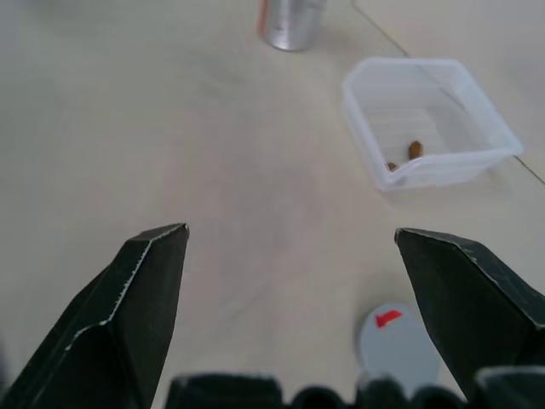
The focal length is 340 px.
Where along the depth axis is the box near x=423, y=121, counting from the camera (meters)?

The camera is 0.342 meters from the box near x=423, y=121.

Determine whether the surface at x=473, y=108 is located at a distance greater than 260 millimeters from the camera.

yes

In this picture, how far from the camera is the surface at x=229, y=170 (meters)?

I'd say 0.269 meters.

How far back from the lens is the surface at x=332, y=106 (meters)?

I'd estimate 0.333 meters.

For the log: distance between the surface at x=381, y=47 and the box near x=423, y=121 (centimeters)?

It comes to 13.6 centimeters.

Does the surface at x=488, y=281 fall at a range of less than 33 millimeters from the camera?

no

